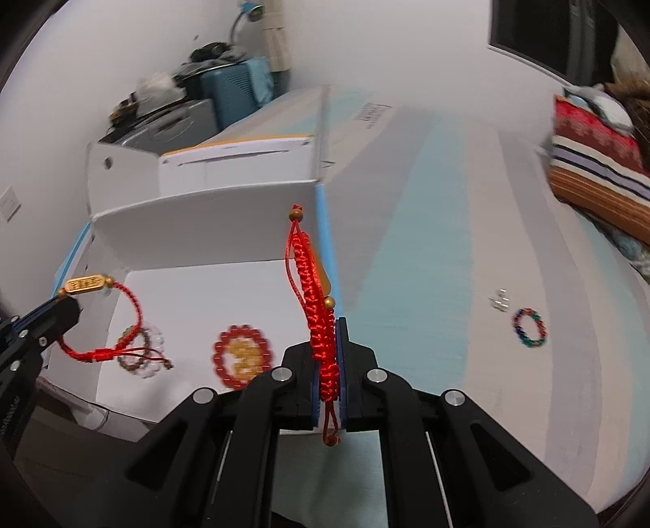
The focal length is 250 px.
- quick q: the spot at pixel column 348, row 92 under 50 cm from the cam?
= nope
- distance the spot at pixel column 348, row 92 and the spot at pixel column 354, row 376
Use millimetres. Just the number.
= 1235
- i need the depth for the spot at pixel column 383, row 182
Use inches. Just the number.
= 19.9
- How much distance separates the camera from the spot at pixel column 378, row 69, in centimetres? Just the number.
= 88.8
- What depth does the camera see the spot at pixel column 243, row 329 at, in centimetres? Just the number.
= 25.9
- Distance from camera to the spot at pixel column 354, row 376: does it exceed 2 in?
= yep
